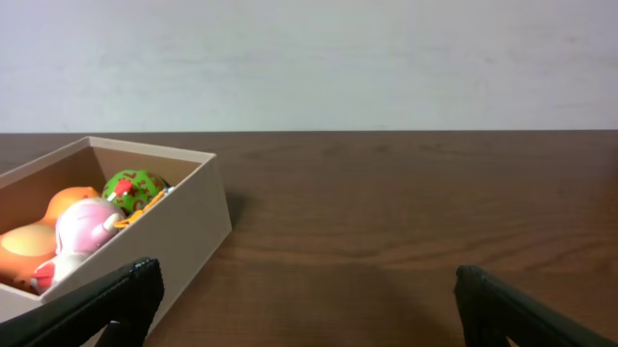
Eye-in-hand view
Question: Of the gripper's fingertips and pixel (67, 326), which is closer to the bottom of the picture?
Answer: pixel (67, 326)

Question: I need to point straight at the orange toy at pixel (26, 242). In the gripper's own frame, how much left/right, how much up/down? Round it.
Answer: 10 inches to the left, 4 inches down

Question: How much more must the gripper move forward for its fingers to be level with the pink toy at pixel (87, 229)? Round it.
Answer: 6 inches

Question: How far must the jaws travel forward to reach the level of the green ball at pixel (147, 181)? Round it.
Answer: 9 inches

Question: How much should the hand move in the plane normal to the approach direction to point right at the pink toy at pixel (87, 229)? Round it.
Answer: 7 inches to the left, 3 inches down

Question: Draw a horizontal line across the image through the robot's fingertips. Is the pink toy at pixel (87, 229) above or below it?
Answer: above

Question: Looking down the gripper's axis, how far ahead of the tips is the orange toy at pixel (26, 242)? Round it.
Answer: 6 inches

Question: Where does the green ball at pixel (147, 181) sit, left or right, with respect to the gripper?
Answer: left

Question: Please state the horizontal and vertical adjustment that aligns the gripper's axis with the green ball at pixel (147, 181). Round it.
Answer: 7 inches to the left, 3 inches down

